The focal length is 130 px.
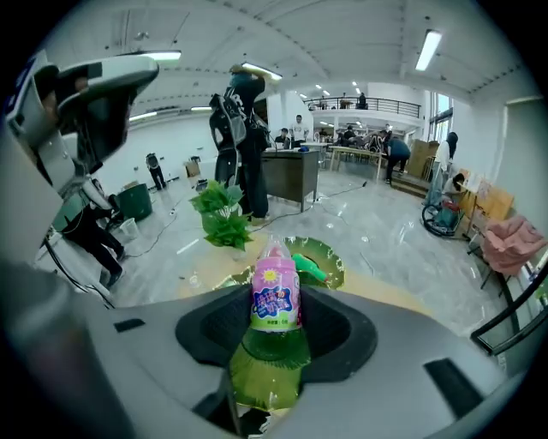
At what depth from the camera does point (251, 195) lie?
4.409ft

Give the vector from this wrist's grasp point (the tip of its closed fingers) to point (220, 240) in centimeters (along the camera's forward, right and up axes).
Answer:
(31.5, -18.0, -1.4)

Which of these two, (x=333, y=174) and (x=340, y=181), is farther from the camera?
(x=333, y=174)

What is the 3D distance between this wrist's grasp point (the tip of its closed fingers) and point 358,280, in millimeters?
443

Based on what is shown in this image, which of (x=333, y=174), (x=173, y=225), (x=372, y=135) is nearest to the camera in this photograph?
(x=173, y=225)

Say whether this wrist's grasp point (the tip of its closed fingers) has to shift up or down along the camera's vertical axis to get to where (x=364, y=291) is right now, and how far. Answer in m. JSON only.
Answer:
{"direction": "down", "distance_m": 0.183}

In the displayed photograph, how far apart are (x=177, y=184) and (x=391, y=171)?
6.61 metres

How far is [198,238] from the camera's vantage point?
1.39 metres

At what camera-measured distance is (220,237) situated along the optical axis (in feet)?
1.35

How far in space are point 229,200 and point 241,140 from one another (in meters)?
0.78

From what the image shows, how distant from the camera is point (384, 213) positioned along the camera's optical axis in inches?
61.52

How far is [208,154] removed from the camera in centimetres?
515.1

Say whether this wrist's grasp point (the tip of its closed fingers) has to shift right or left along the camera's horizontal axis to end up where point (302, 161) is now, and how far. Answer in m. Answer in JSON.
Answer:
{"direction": "right", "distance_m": 0.313}

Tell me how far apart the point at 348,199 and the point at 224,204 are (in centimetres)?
210.4

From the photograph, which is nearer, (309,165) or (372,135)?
(309,165)

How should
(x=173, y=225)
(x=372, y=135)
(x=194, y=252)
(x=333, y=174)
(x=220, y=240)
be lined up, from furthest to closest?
(x=333, y=174) > (x=372, y=135) > (x=173, y=225) > (x=194, y=252) > (x=220, y=240)

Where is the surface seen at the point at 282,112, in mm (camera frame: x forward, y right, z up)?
(3641, 235, 3663)

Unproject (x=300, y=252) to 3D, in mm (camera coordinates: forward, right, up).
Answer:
(343, 68, -86)

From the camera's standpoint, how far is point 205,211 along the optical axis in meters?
0.40

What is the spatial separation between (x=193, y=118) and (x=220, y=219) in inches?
253.89

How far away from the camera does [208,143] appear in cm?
495.9

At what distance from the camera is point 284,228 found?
1451 millimetres

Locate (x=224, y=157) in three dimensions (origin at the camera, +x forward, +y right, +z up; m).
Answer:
(1.041, -0.447, 0.564)

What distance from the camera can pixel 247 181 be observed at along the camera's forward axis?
1.23 metres

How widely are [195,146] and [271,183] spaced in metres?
5.15

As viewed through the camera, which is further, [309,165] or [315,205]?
[315,205]

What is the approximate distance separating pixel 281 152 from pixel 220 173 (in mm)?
812
